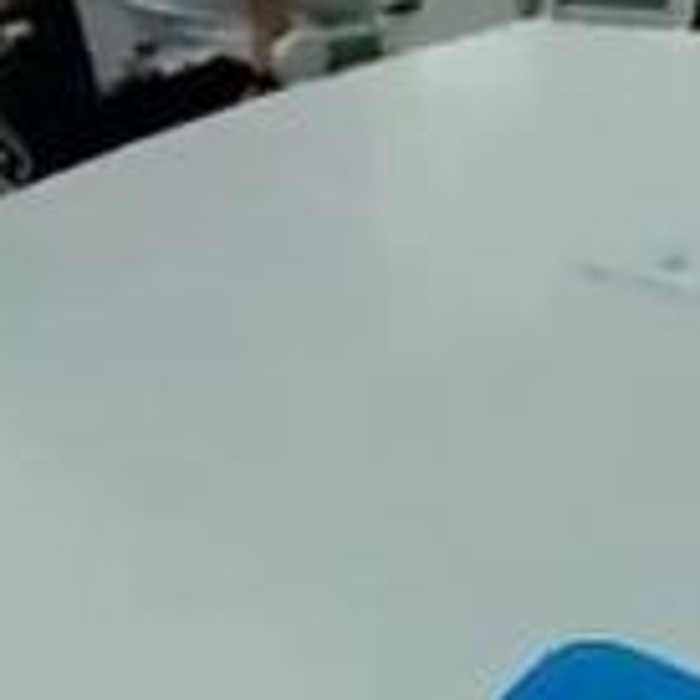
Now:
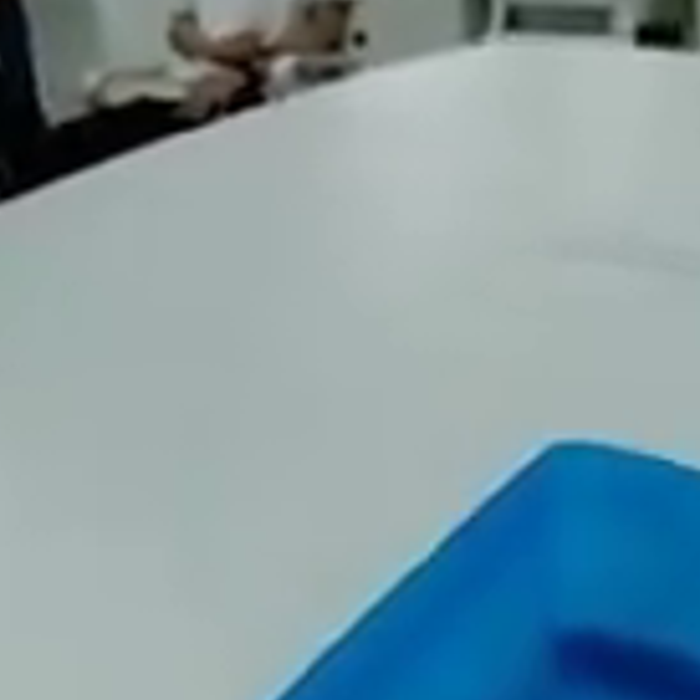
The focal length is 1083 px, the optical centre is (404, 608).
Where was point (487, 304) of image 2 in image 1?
[509, 354]
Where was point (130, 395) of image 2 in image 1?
[88, 463]
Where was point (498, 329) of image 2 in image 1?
[518, 390]
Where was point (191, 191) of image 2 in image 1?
[195, 193]
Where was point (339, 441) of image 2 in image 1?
[317, 544]
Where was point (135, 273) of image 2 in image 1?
[119, 296]
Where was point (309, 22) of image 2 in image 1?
out of view
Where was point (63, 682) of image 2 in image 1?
out of view
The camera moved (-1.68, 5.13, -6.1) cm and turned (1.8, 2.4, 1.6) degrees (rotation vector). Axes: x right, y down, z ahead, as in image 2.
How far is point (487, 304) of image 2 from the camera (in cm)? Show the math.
Match in image 1: (509, 354)
Lens distortion: too large to triangulate
Estimated depth ~ 47.1 cm
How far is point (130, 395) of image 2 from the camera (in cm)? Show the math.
Match in image 1: (88, 463)
Lens distortion: too large to triangulate
Estimated depth ~ 43.4 cm
